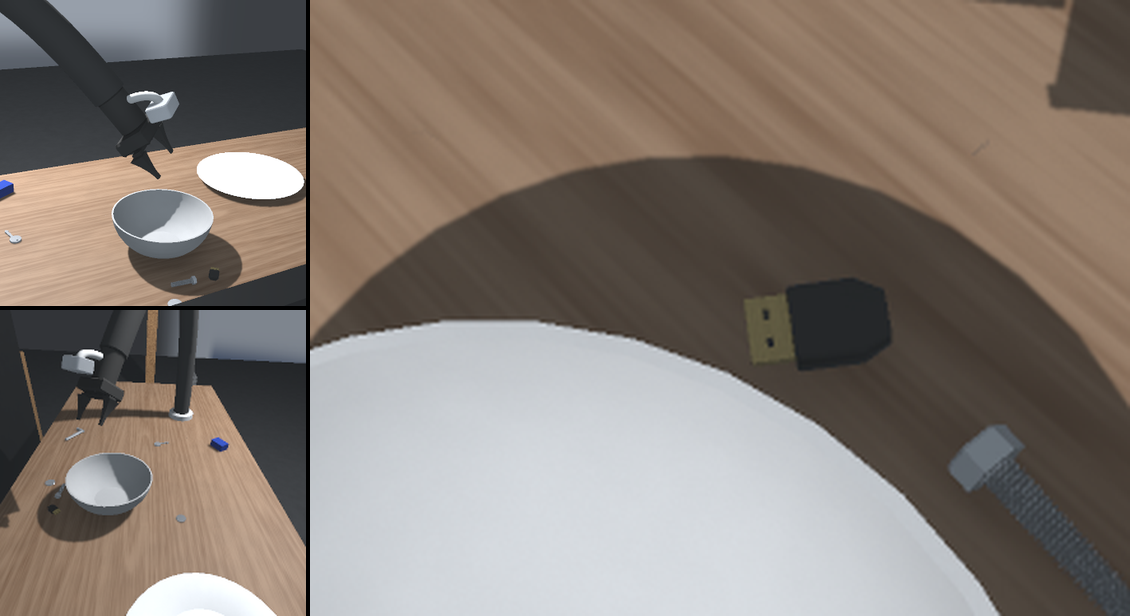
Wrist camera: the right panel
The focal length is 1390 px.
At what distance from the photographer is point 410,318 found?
1.002ft

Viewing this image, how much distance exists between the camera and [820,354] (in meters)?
0.285

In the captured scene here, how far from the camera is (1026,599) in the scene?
0.900 feet

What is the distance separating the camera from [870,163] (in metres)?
0.309

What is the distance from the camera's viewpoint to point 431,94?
32.5cm

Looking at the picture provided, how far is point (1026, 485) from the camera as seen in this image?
0.272m
